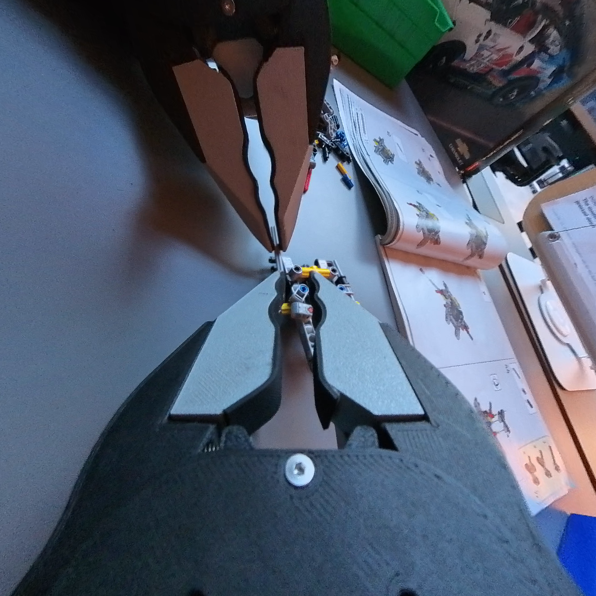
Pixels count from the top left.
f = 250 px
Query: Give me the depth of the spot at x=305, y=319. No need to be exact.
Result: About 16 centimetres
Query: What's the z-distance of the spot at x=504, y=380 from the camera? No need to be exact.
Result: About 28 centimetres
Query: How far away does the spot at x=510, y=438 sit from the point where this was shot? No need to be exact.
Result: About 25 centimetres
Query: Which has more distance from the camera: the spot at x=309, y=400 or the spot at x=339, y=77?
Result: The spot at x=339, y=77
